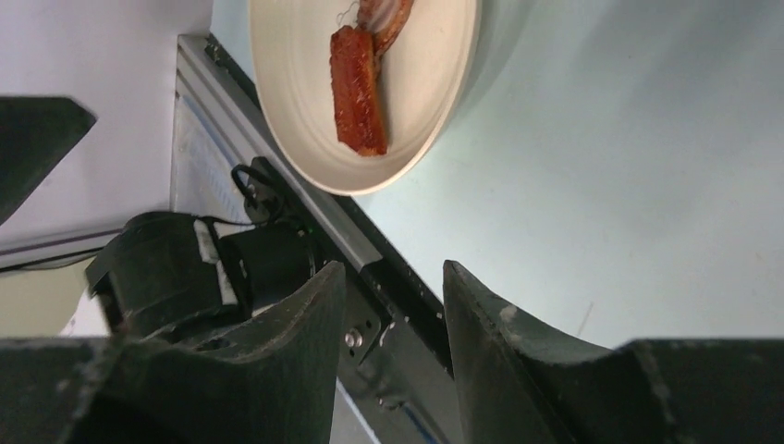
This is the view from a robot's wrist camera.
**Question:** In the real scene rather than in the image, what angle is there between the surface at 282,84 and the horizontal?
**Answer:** 62°.

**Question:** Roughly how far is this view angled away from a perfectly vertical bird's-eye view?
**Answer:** 47°.

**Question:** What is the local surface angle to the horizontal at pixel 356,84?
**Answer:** 16°.

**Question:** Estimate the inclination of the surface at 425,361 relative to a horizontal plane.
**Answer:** 0°.

